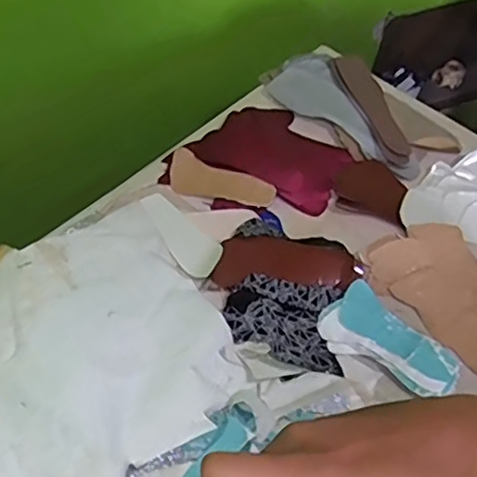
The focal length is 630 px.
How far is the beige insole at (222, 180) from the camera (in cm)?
96.8
